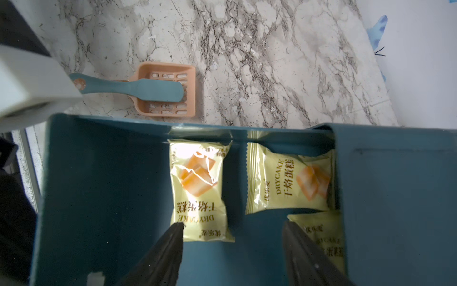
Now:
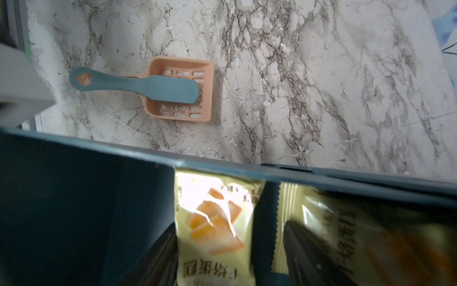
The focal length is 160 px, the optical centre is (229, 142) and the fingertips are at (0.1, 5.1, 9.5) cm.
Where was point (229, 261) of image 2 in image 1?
[208, 198]
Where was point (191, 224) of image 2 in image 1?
[181, 177]
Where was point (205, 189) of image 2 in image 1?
[192, 152]
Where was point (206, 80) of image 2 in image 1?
[189, 81]
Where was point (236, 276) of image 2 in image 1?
[213, 208]
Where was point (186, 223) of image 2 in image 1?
[178, 176]
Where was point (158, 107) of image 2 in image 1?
[148, 106]
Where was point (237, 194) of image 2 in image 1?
[212, 152]
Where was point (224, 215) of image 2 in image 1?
[204, 166]
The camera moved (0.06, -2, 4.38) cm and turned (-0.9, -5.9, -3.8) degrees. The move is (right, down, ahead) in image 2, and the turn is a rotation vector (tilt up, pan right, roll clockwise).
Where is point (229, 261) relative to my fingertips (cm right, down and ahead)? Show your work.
Match in image 1: (208, 198)
Lens distortion: small
Corrected for the turn = (208, 198) rotated by (0.9, 5.9, 3.8) degrees = (221, 194)
Disparity in y = 194 - 261 = -67 px
Pixels from centre = 194 - 142 = 52 px
Depth = (focal length · move down - pixels from centre · move ahead) / disparity = (160 · (-2) - 52 · 4.38) / (-67) = (-320 - 227.76) / (-67) = -547.76 / (-67) = 8.2 cm
Right of the camera ≈ 0.0 cm
Down from the camera ≈ 5.7 cm
Offset = (right, down, depth) - fingertips = (0.0, 5.7, 8.2) - (0.1, 5.1, 9.5) = (-0.1, 0.6, -1.3) cm
Between the fingers? yes
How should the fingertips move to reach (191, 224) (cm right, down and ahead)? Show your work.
Match in image 1: (181, 177)
Lens distortion: small
Corrected for the turn = (181, 177) rotated by (0.9, 5.9, 3.8) degrees = (197, 171)
Disparity in y = 171 - 224 = -53 px
Pixels from centre = 171 - 142 = 29 px
Depth = (focal length · move down - pixels from centre · move ahead) / disparity = (160 · (-2) - 29 · 4.38) / (-53) = (-320 - 127.02) / (-53) = -447.02 / (-53) = 8.4 cm
Right of the camera ≈ -2.0 cm
Down from the camera ≈ 4.1 cm
Offset = (right, down, depth) - fingertips = (-2.0, 4.1, 8.4) - (0.1, 5.1, 9.5) = (-2.1, -1.0, -1.1) cm
Between the fingers? maybe
